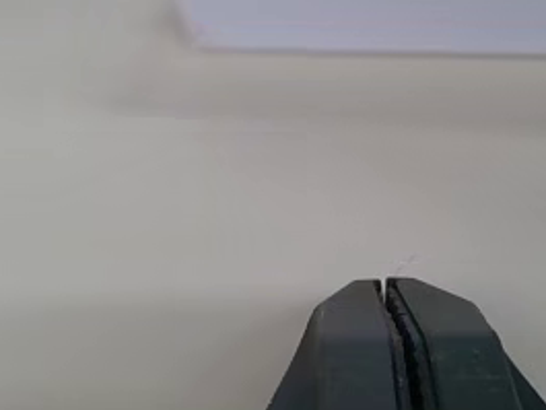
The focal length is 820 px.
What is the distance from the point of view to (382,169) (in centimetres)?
12.6

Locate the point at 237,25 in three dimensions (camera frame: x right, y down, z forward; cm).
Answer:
(-0.6, -3.3, 15.3)

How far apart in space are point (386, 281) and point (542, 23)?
0.057 metres

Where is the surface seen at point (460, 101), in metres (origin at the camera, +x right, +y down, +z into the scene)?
(0.031, -0.017, 0.133)

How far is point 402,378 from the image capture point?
7.3 cm

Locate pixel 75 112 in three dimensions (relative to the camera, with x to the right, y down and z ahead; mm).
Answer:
(-37, -17, 155)

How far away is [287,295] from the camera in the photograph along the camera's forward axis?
11.2cm

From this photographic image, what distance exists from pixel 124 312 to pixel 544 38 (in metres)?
0.080

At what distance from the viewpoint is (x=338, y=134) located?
13.4cm

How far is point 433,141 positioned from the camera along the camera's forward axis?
128 mm

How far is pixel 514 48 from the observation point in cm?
13.7

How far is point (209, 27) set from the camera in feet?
0.512

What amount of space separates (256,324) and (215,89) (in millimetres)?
55

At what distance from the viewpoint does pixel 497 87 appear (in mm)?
133

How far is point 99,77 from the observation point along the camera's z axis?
0.528 feet
